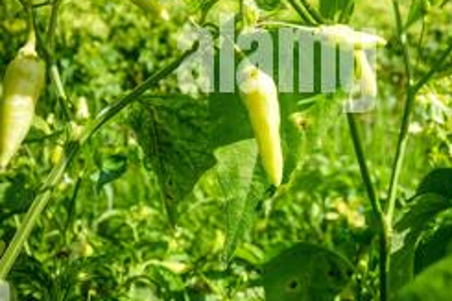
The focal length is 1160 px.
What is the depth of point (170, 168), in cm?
57.9
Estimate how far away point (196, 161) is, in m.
0.58
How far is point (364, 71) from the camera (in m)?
0.55
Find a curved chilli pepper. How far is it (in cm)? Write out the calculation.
Location: (264, 117)
Edge pixels: (251, 65), (277, 185)
Size in pixels = √((277 − 251)² + (185 − 65)²) = 123 px
Real size ≈ 5.2 cm
Distance from the camera = focal length × real size / size in pixels = 1160 × 5.2 / 123 = 49.0 cm
